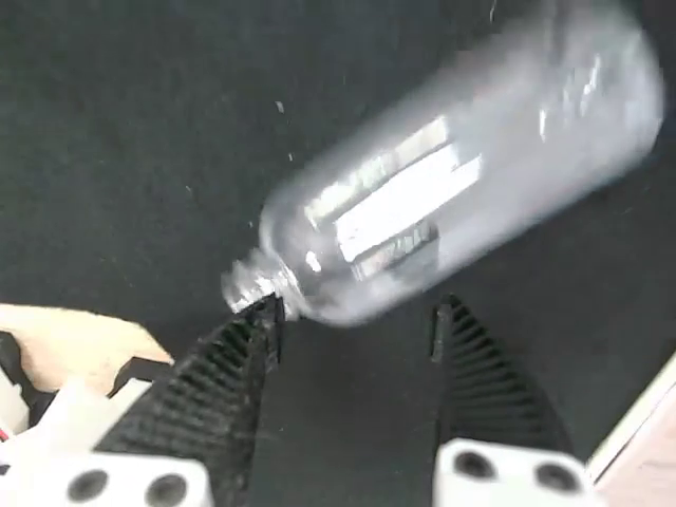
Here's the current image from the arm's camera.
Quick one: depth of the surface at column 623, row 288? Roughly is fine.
roughly 6 in
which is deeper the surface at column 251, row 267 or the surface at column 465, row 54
the surface at column 251, row 267
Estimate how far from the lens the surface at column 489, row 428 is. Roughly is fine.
roughly 3 in
